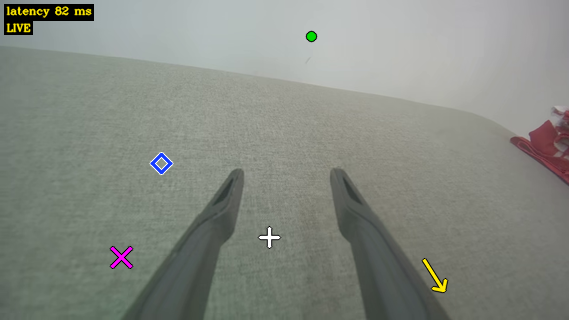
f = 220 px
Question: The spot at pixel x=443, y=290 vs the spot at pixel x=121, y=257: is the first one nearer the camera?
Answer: No.

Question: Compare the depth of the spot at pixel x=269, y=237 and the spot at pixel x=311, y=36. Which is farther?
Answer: The spot at pixel x=311, y=36.

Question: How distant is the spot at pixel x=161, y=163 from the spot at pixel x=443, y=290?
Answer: Around 0.171 m.

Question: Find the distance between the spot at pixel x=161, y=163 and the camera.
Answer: Around 0.124 m.

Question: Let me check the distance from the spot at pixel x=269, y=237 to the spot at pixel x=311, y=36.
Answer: Around 0.472 m.

